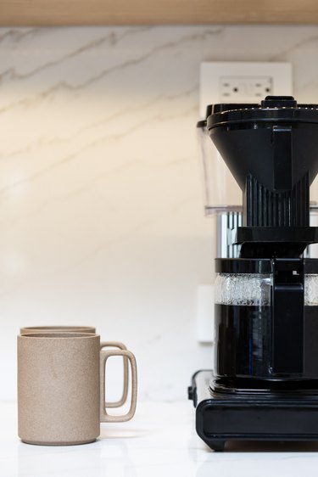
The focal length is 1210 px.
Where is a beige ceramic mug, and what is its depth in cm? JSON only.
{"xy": [64, 388], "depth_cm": 119.2}
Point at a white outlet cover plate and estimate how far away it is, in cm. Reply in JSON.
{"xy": [243, 72], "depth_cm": 154.8}
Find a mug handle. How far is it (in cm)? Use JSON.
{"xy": [103, 385], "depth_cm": 123.3}
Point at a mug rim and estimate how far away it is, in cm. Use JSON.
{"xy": [58, 335], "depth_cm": 125.2}
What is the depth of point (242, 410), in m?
1.157
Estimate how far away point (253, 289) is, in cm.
119.5
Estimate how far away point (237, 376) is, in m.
1.189
